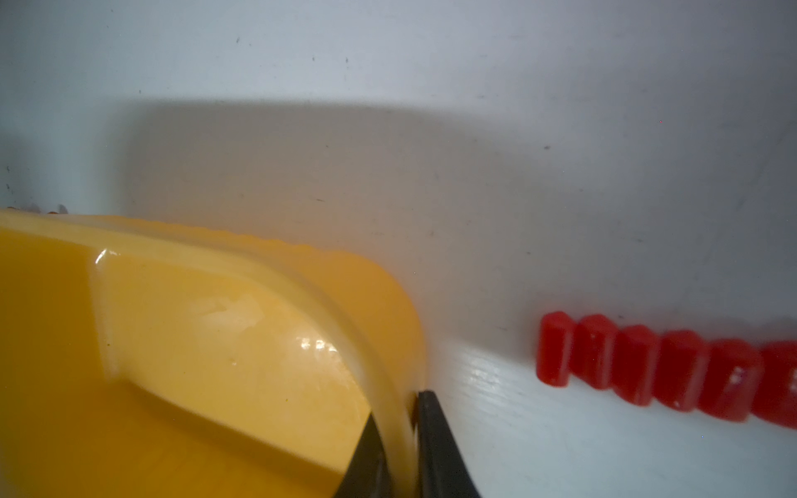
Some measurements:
lateral delta fingertips to the single yellow box located at x=241, y=345
[A] left 9.3 centimetres
[B] right 9.3 centimetres
A
how far do I still have to push forward to be even with the single yellow box located at x=241, y=345
[A] 5.9 centimetres
[B] 21.2 centimetres
[C] 11.1 centimetres
[D] 40.2 centimetres
A
